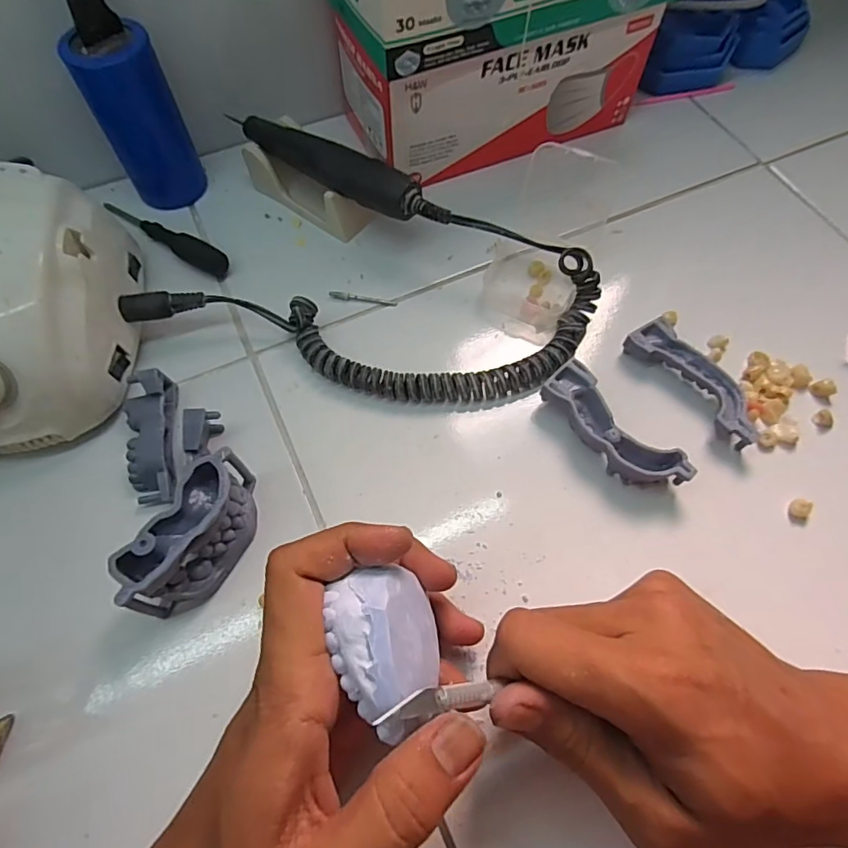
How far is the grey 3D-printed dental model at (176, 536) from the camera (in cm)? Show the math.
Edge pixels: (242, 462), (118, 606)
Actual span parallel to the image plane ≈ 9.3 cm
Span in the image = √((242 - 118)² + (606 - 462)²) = 190 px
Focal length ≈ 540 px
Depth = focal length × actual span / span in the image = 540 × 9.3 / 190 = 26.4 cm
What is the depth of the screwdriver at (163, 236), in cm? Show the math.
Edge pixels: (104, 203), (229, 272)
Actual span parallel to the image plane ≈ 9.8 cm
Span in the image = √((229 - 104)² + (272 - 203)²) = 143 px
Depth = focal length × actual span / span in the image = 540 × 9.8 / 143 = 37.0 cm
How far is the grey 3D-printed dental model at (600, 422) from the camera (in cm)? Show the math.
Edge pixels: (551, 376), (677, 485)
Actual span parallel to the image plane ≈ 9.2 cm
Span in the image = √((677 - 551)² + (485 - 376)²) = 167 px
Depth = focal length × actual span / span in the image = 540 × 9.2 / 167 = 29.7 cm
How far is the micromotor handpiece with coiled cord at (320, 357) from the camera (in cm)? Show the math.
Edge pixels: (120, 311), (598, 275)
Actual span parallel to the image plane ≈ 29.2 cm
Span in the image = √((598 - 120)² + (311 - 275)²) = 479 px
Depth = focal length × actual span / span in the image = 540 × 29.2 / 479 = 32.9 cm
